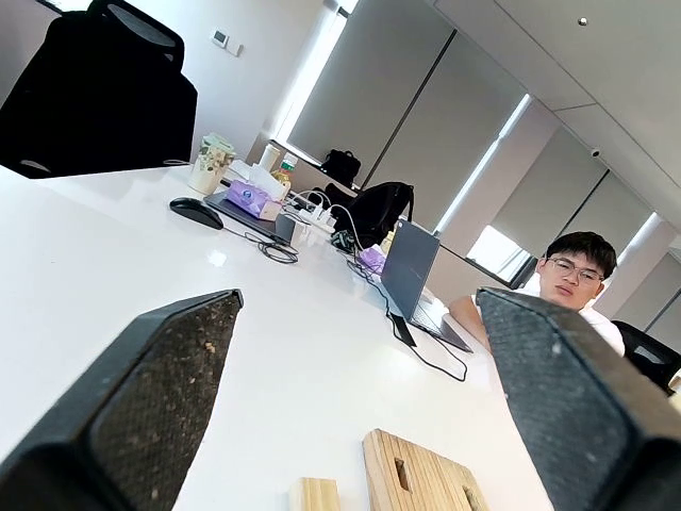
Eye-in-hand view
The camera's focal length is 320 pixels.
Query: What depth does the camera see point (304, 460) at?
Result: 28.8 centimetres
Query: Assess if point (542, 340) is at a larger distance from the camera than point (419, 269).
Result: nope
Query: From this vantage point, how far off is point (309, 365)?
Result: 42.3 centimetres
